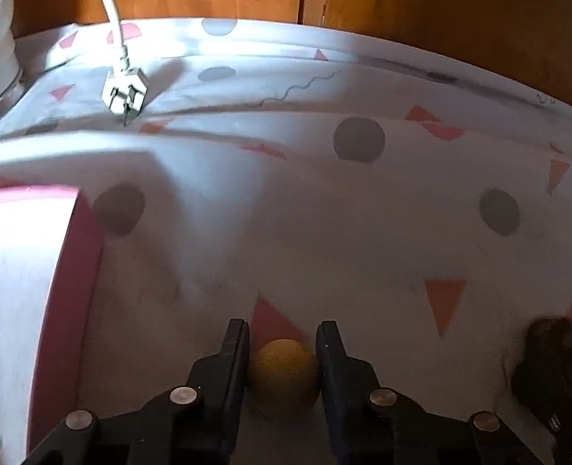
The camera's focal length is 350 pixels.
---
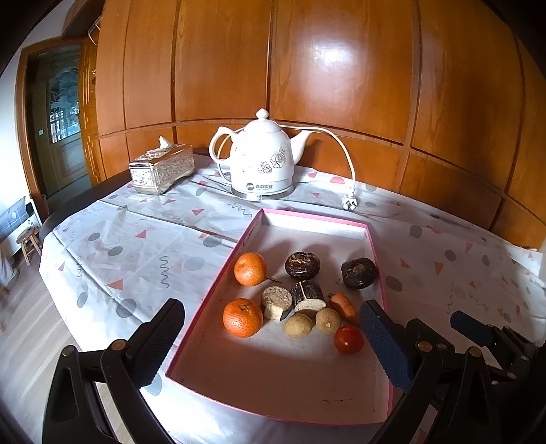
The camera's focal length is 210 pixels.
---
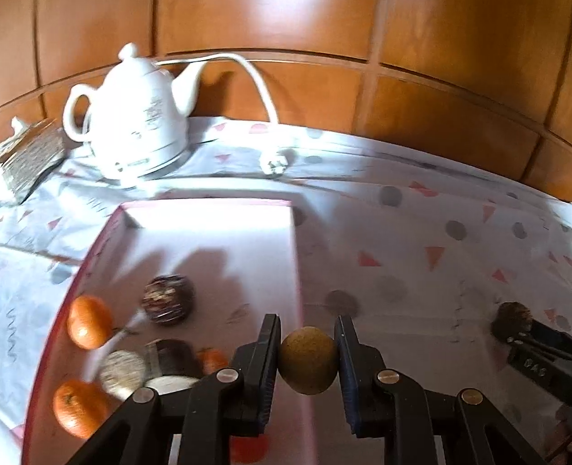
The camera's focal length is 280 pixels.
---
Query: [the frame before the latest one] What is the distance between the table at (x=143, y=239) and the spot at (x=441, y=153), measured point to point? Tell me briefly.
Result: My estimate is 71cm.
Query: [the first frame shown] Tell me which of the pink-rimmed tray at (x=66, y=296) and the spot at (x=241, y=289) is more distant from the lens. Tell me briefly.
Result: It's the spot at (x=241, y=289).
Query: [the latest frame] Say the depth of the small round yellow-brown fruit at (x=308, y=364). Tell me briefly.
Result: Roughly 9cm.
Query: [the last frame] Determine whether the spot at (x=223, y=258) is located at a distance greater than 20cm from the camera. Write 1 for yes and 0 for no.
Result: 1
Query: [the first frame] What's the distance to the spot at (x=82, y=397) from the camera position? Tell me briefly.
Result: It's 10cm away.
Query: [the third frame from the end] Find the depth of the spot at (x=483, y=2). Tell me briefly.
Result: It's roughly 24cm from the lens.
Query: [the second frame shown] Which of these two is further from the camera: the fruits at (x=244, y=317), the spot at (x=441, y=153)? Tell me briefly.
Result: The spot at (x=441, y=153), I'd say.
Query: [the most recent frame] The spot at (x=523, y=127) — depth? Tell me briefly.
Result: The spot at (x=523, y=127) sits about 37cm away.
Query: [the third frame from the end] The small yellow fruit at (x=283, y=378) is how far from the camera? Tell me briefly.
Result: The small yellow fruit at (x=283, y=378) sits about 10cm away.
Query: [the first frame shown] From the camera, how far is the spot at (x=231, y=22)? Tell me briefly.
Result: Maybe 25cm.
